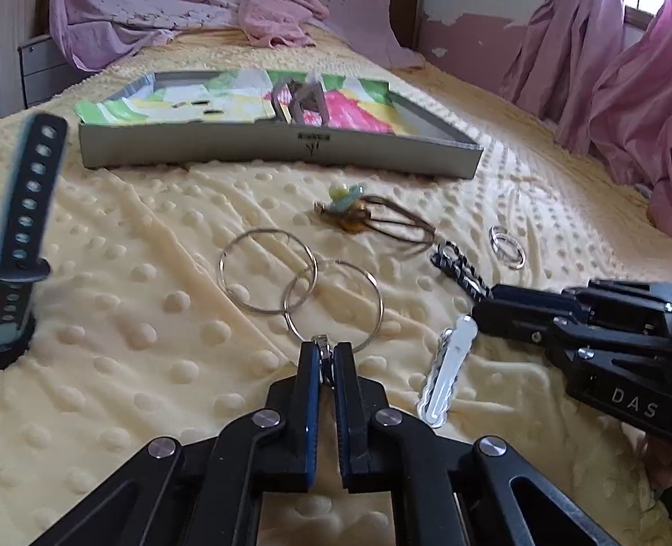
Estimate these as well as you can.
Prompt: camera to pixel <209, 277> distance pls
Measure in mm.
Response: The depth is 139 mm.

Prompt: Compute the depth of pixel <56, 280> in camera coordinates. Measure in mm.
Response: It's about 116 mm away.

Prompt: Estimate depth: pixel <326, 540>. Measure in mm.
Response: 75 mm, roughly.

